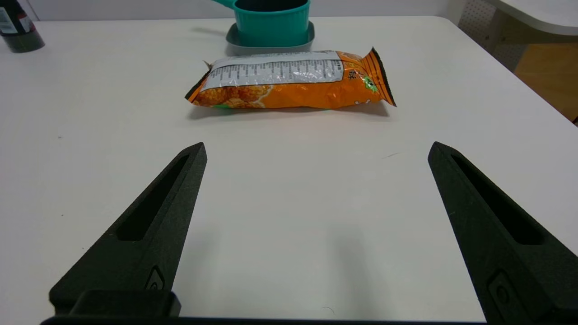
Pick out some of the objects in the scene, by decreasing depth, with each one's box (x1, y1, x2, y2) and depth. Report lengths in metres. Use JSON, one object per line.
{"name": "gray tray", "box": [226, 21, 315, 56], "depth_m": 0.420}
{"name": "teal pot", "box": [214, 0, 310, 47], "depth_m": 0.389}
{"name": "orange snack bag", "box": [185, 48, 396, 109], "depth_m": 0.303}

